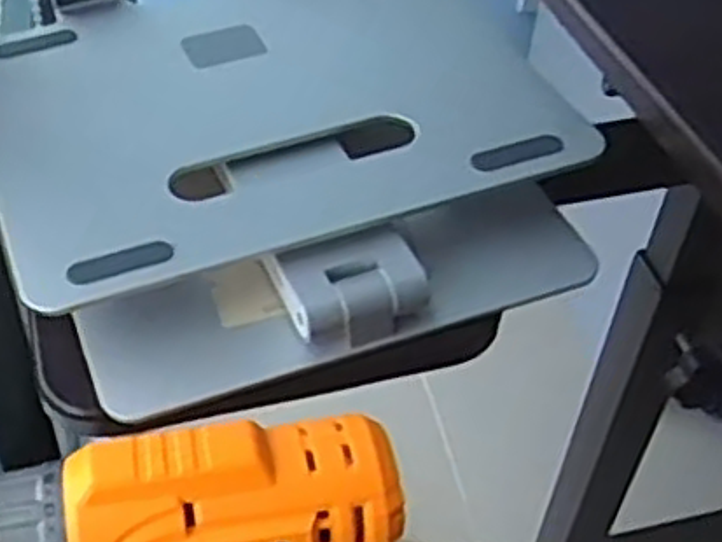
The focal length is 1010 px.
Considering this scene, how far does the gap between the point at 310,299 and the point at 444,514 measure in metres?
0.72

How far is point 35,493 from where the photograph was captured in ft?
1.09

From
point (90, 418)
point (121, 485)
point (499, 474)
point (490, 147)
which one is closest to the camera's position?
point (121, 485)

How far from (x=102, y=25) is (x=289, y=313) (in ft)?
0.68

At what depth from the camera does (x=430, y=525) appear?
1.09 m

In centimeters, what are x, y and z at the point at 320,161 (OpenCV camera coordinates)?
(-2.0, -5.1, 47.0)

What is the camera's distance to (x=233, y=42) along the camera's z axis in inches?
20.78

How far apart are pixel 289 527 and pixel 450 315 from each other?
14.1 cm

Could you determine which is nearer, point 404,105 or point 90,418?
point 90,418

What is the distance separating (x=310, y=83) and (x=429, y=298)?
0.13 m

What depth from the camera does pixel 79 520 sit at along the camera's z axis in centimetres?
32.8

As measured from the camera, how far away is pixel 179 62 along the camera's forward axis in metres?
0.51

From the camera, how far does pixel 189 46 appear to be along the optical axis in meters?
0.52

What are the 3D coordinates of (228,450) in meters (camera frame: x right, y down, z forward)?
(-0.046, 0.061, 0.341)

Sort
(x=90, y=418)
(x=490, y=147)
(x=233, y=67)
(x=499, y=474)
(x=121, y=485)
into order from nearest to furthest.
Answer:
1. (x=121, y=485)
2. (x=90, y=418)
3. (x=490, y=147)
4. (x=233, y=67)
5. (x=499, y=474)

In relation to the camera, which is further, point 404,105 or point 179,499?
point 404,105

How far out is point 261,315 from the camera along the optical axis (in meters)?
0.44

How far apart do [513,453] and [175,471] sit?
2.473ft

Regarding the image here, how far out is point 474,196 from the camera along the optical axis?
45.7 centimetres

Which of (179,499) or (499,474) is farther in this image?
(499,474)

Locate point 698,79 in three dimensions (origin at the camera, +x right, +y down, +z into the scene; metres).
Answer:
(0.136, -0.079, 0.438)

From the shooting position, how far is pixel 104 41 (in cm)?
51.5

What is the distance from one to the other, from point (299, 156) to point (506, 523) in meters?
0.71
